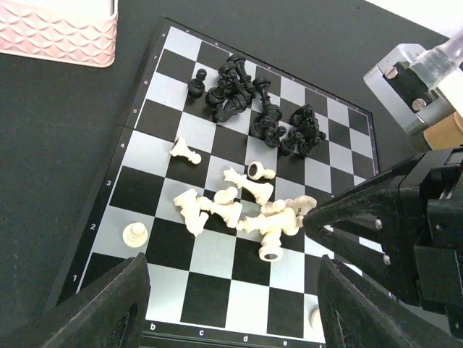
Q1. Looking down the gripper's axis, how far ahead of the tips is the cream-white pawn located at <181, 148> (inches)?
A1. The approach-axis offset between the TCP and the cream-white pawn located at <181, 148> is 5.2 in.

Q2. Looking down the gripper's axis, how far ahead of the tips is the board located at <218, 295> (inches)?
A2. The approach-axis offset between the TCP and the board located at <218, 295> is 2.7 in.

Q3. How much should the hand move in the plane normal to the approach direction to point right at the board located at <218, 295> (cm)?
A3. The alignment correction needed for the board located at <218, 295> in the tool frame is 1.2 cm to the left and 8.7 cm down.

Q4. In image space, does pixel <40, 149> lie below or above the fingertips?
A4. Pixel <40, 149> appears above the fingertips in the photo.

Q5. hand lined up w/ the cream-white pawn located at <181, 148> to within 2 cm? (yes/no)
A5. no

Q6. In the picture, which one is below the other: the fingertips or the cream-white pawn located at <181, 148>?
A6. The fingertips appear below the cream-white pawn located at <181, 148> in the picture.

